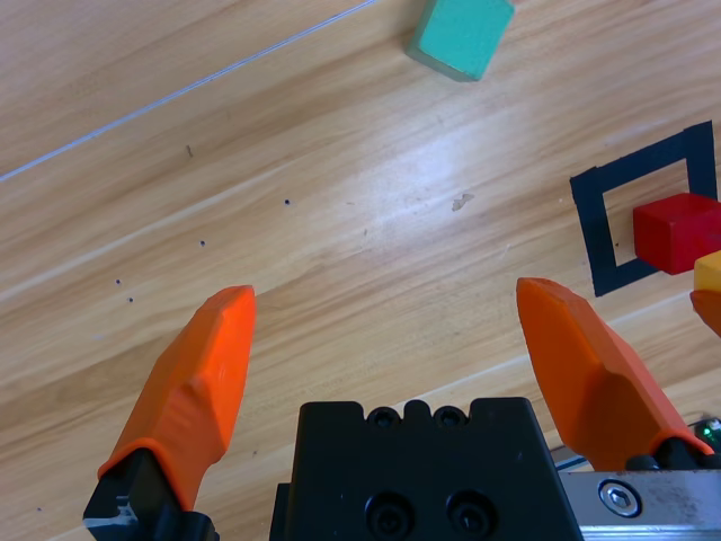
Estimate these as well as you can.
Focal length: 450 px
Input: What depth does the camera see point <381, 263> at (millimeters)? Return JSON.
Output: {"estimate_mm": 327}
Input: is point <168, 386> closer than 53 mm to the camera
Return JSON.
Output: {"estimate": false}
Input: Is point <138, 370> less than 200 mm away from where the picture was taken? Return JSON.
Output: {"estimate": false}
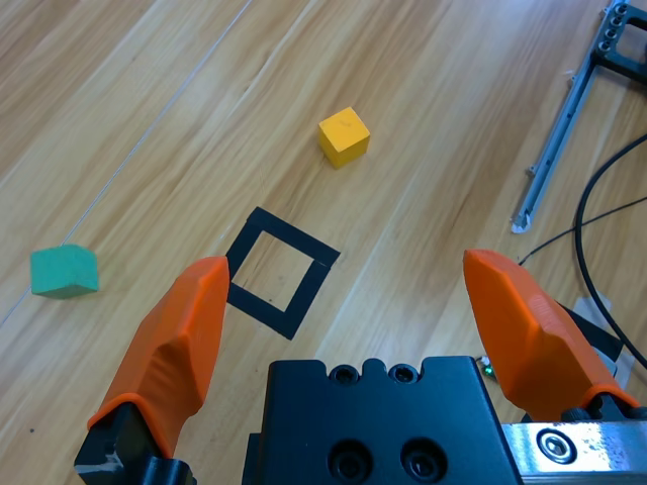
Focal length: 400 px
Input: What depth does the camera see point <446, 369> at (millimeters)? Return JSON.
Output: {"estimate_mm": 79}
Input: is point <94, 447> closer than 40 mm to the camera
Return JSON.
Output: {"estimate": false}
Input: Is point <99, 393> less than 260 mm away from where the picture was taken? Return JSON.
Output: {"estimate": false}
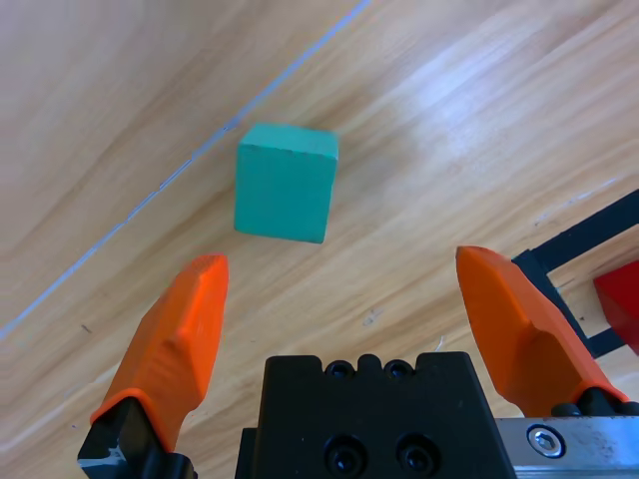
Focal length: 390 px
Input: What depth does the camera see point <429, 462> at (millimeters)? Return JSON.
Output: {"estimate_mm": 62}
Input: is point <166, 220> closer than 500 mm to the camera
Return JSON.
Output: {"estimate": true}
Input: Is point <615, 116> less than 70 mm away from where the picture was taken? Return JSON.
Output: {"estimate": false}
